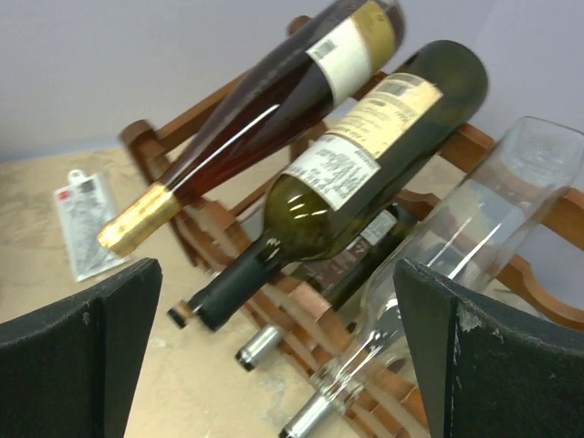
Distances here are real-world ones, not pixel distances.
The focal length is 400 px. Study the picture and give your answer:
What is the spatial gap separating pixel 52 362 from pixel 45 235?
60.1 cm

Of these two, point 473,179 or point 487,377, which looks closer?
point 487,377

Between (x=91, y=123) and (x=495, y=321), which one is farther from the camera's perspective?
(x=91, y=123)

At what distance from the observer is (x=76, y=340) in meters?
0.087

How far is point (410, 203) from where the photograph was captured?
46.4 centimetres

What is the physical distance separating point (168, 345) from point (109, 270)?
0.471ft

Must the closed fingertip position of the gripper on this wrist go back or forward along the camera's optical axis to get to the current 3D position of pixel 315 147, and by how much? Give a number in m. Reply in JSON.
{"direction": "forward", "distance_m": 0.144}

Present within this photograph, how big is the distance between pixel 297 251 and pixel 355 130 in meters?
0.097

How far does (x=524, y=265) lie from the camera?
0.398 m

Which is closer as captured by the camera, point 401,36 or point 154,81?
point 401,36

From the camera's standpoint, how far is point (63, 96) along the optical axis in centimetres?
56.9

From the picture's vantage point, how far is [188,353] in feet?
1.642

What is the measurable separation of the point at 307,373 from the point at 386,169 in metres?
0.292

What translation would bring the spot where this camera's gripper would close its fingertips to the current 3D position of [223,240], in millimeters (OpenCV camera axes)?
(-48, -1, 159)

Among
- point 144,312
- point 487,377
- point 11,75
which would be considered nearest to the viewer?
point 487,377

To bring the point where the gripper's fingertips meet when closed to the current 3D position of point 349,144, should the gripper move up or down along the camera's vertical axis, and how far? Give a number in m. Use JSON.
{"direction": "up", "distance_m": 0.070}

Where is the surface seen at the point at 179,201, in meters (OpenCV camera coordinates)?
(-0.089, -0.014, 0.309)

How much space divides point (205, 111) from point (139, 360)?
0.293 meters

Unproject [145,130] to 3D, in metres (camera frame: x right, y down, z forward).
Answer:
(-0.125, -0.075, 0.335)

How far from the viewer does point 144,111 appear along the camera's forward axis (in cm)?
62.0

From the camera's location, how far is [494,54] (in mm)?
590

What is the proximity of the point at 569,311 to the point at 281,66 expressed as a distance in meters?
0.358

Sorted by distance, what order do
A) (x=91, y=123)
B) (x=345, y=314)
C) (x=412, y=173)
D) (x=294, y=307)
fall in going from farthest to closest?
(x=91, y=123) > (x=345, y=314) > (x=412, y=173) > (x=294, y=307)

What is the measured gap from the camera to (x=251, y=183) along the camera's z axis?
632mm

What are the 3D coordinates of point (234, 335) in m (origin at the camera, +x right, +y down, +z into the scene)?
(-0.076, 0.152, 0.512)

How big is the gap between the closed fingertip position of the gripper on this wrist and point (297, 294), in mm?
126

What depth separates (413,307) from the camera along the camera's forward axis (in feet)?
0.429
